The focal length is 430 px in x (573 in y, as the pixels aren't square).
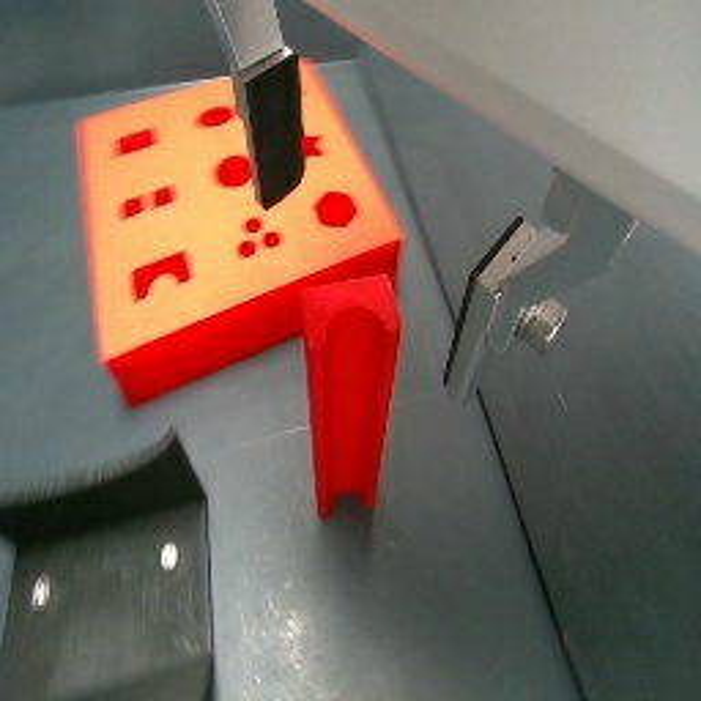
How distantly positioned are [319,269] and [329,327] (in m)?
0.153

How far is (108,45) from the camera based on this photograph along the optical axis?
0.490m

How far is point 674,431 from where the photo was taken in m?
0.230

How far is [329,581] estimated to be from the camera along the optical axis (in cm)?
27.1

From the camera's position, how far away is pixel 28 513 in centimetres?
24.4

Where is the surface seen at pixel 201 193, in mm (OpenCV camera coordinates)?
(-119, -100, 359)

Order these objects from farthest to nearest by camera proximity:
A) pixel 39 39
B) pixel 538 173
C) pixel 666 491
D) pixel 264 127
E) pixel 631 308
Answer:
pixel 39 39
pixel 538 173
pixel 631 308
pixel 666 491
pixel 264 127

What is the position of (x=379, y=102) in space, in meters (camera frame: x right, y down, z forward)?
(0.044, -0.220, 0.502)

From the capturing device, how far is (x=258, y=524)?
11.28 inches

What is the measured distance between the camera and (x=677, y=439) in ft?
0.749

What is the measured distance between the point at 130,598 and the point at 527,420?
0.887 feet

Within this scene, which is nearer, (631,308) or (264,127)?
(264,127)

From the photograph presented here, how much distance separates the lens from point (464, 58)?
0.071 meters

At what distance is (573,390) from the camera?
0.274m

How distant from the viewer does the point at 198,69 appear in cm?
52.0

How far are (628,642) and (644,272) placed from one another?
159 millimetres

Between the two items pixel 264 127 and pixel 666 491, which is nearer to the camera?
pixel 264 127

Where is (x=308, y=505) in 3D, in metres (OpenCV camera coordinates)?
(-0.024, 0.080, 0.293)

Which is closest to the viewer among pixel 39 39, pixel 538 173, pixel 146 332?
pixel 146 332

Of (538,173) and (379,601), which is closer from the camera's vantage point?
(379,601)

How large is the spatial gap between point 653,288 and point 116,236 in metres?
0.374

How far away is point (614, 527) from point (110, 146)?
17.68 inches

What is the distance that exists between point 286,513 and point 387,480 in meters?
0.072
